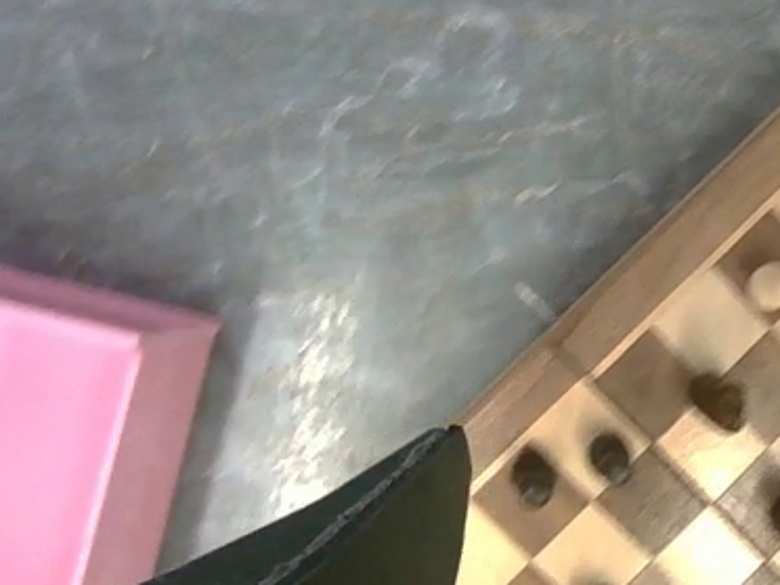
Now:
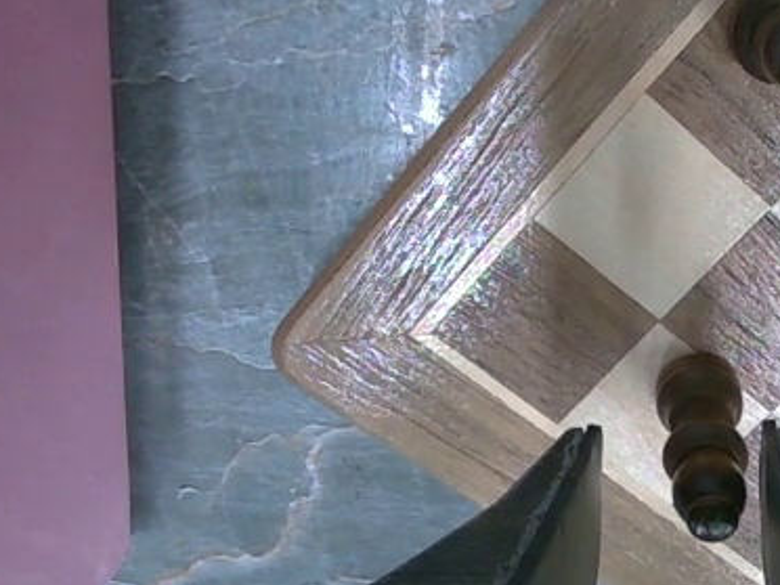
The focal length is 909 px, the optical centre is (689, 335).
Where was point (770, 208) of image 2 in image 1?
[530, 560]
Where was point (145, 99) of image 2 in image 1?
[191, 489]
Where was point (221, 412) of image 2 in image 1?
out of view
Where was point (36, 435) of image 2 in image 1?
out of view
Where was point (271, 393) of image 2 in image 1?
out of view
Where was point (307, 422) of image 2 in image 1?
out of view
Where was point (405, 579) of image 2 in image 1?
on the gripper
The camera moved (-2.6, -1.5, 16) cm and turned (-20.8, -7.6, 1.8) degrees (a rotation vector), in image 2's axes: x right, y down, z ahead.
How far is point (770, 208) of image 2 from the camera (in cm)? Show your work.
Same point in image 1: (530, 560)
Lens distortion: small
Without the rotation = (530, 560) rotated by (20.8, 7.6, -1.8) degrees = (657, 227)
Disparity in x = 657 - 770 = -113 px
Pixels from centre = 657 - 689 = -32 px
Depth = (focal length * move right - pixels from centre * move ahead) / disparity = (909 * (-2.6) - (-32) * 16) / (-113) = (-2363.4 - (-512)) / (-113) = -1851.4 / (-113) = 16.4 cm
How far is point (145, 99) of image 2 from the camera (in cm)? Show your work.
Same point in image 1: (191, 489)
Lens distortion: small
Without the rotation = (191, 489) rotated by (20.8, 7.6, -1.8) degrees = (337, 169)
Disparity in x = 337 - 145 = 192 px
Pixels from centre = 337 - 689 = -352 px
Depth = (focal length * move right - pixels from centre * move ahead) / disparity = (909 * (-2.6) - (-352) * 16) / 192 = (-2363.4 - (-5632)) / 192 = 3268.6 / 192 = 17.0 cm
